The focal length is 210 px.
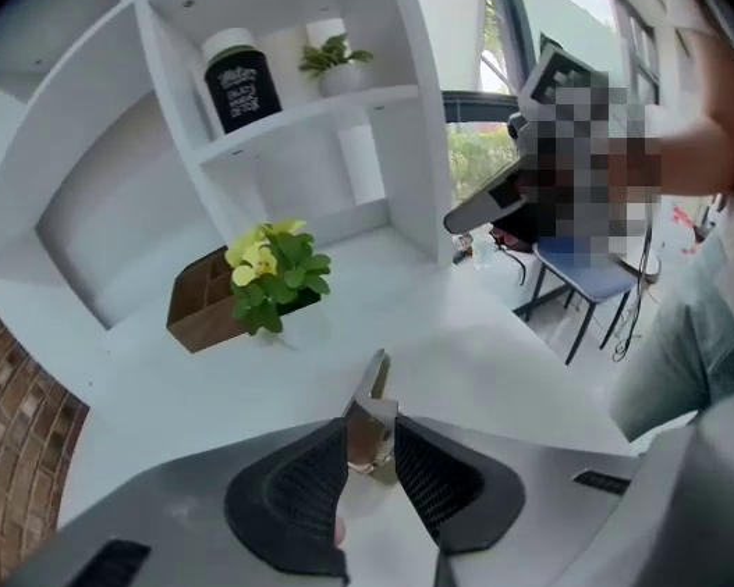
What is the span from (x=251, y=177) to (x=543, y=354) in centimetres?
52.8

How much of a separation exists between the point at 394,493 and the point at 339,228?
472 millimetres

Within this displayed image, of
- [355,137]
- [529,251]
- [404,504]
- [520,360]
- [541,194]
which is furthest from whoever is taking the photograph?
[529,251]

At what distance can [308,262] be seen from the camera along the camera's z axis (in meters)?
0.204

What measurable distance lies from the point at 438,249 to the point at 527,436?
261mm

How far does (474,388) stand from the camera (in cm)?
16.6

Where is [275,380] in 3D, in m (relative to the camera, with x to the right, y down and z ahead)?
(-0.109, 0.101, 0.223)

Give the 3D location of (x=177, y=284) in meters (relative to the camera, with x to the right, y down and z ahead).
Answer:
(-0.359, -0.026, 0.322)

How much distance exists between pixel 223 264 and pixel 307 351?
0.800 feet

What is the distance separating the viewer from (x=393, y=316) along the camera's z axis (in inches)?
10.37

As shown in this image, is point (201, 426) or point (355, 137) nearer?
point (201, 426)

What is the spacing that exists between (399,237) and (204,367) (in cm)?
43.0

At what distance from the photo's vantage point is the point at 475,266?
37.06 inches

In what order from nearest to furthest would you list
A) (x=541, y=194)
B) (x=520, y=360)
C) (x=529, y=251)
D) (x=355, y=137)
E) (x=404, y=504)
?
(x=404, y=504), (x=541, y=194), (x=520, y=360), (x=355, y=137), (x=529, y=251)

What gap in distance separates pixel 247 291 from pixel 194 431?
19.6 cm

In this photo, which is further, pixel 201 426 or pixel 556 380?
pixel 201 426

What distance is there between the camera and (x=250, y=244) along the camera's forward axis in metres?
0.201

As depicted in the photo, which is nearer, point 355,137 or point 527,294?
point 355,137

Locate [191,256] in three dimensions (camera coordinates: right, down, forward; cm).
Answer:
(-48.2, -11.3, 48.3)

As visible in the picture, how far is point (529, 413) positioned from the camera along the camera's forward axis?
0.133 meters

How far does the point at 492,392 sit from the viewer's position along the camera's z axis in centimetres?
15.8

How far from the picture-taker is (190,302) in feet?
1.107

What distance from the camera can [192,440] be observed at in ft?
0.565
